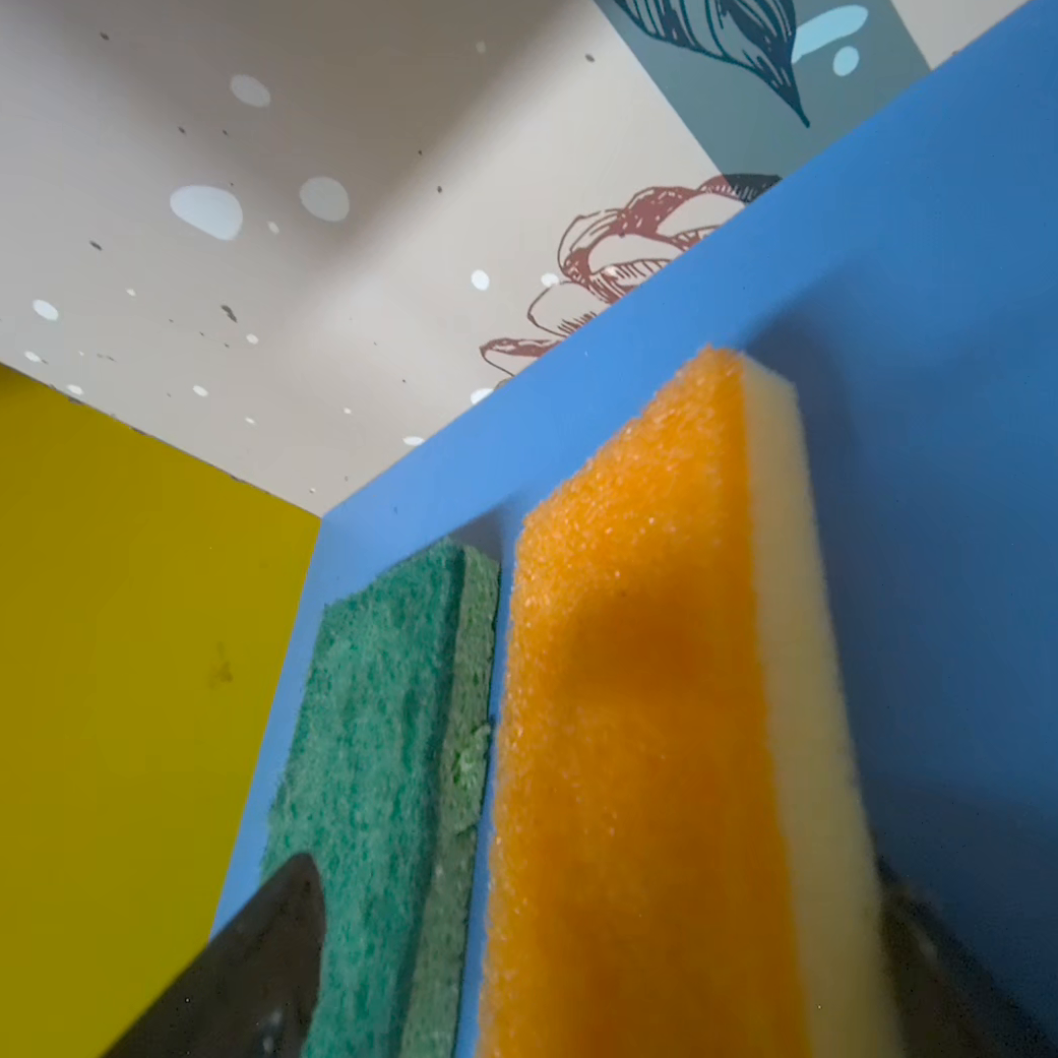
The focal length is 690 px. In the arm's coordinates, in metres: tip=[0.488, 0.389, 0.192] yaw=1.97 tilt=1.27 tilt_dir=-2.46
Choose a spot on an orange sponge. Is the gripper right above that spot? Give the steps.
Orange sponge: pixel (643, 738)
Spot straight below the gripper: (618, 896)
Error right in the image ~ 0.007 m
Error up in the image ~ 0.019 m
Image right, in the arm's axes = (cos(yaw), sin(yaw)) = (cos(1.97), sin(1.97)) = (-0.389, 0.921)
Image up, in the arm's axes = (-sin(yaw), cos(yaw)) = (-0.921, -0.389)
Move = error right * image right + error up * image up = 0.007 * (-0.389, 0.921) + 0.019 * (-0.921, -0.389) = (-0.020, -0.001) m
Goal = tip + move = (0.488, 0.389) + (-0.020, -0.001) = (0.468, 0.388) m
Distance to move = sqrt((-0.020)**2 + (-0.001)**2) = 0.02002 m
Lined up (within 0.02 m)? 0.02002 >= 0.02, so no
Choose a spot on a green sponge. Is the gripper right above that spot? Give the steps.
Green sponge: pixel (379, 791)
Spot straight below the gripper: (618, 896)
Error right in the image ~ -0.077 m
Error up in the image ~ 0.031 m
Image right, in the arm's axes = (cos(yaw), sin(yaw)) = (cos(1.97), sin(1.97)) = (-0.389, 0.921)
Image up, in the arm's axes = (-sin(yaw), cos(yaw)) = (-0.921, -0.389)
Move = error right * image right + error up * image up = -0.077 * (-0.389, 0.921) + 0.031 * (-0.921, -0.389) = (0.001, -0.083) m
Goal = tip + move = (0.488, 0.389) + (0.001, -0.083) = (0.489, 0.306) m
Distance to move = sqrt(0.001**2 + (-0.083)**2) = 0.083 m
Lined up (within 0.02 m)? 0.083 >= 0.02, so no
